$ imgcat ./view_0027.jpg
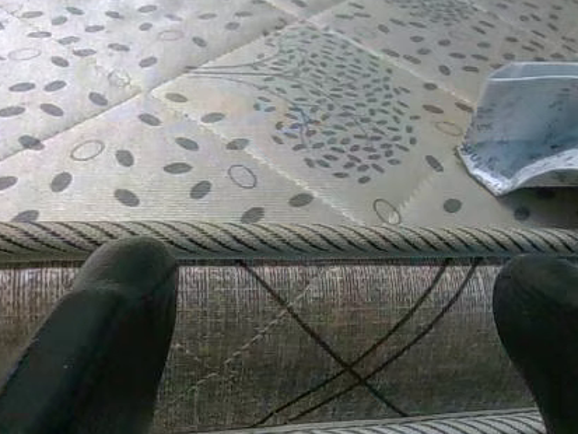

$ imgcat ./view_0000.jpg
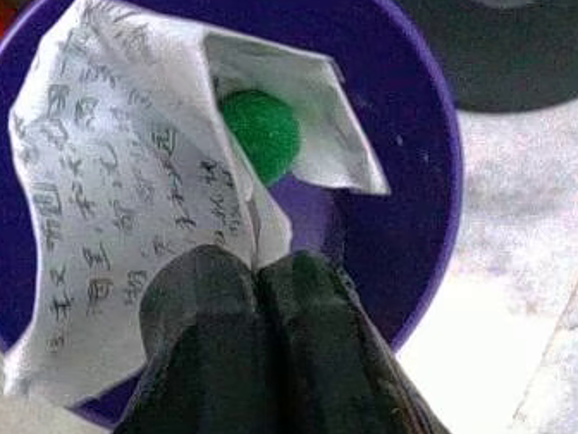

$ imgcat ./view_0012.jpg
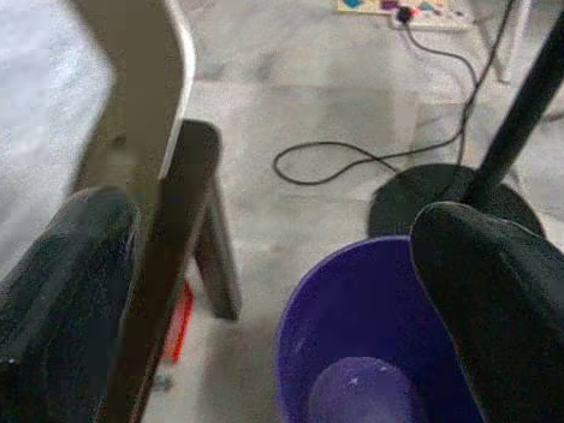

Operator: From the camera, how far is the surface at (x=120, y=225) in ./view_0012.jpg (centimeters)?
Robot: Roughly 8.6cm.
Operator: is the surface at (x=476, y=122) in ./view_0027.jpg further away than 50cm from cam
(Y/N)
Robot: N.
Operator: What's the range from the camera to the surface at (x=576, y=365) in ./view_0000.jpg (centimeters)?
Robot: Roughly 63.5cm.
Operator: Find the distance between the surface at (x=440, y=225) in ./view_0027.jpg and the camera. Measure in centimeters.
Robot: Roughly 19.4cm.
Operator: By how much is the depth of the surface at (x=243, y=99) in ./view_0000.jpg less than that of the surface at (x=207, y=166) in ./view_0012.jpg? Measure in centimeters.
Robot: 28.6cm.
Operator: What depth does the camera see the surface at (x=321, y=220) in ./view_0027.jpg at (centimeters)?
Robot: Roughly 18.4cm.
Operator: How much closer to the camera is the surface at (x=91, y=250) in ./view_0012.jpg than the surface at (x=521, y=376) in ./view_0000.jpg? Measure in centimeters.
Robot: 56.3cm.
